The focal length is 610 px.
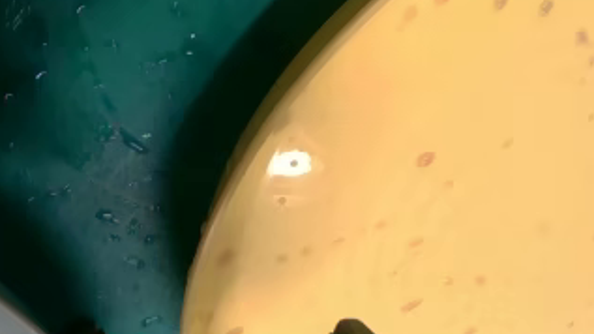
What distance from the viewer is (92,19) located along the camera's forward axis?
0.316 feet

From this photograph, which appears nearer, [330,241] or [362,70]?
[362,70]

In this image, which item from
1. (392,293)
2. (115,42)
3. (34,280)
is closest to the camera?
(115,42)

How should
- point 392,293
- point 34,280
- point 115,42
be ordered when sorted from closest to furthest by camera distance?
point 115,42, point 34,280, point 392,293

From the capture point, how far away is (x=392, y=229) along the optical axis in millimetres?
138

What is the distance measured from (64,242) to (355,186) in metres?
0.06

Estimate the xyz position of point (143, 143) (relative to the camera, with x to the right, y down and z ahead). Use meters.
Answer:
(-0.029, -0.004, 0.112)

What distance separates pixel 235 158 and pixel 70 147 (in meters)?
0.03

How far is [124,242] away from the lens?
122mm

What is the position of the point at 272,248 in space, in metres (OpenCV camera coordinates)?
(-0.005, 0.017, 0.129)

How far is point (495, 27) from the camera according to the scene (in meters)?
0.12

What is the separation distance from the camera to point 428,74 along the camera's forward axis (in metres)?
0.12

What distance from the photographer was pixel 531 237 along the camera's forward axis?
153 millimetres

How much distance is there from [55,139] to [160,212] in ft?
0.09

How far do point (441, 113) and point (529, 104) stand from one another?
0.02 meters

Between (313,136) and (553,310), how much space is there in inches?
3.77

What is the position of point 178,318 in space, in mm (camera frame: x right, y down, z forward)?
(-27, 34, 139)

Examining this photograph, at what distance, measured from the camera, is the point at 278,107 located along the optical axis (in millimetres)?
110

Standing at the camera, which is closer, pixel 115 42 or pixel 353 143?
pixel 115 42

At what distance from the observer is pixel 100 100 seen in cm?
10.4

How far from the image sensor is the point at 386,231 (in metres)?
0.14
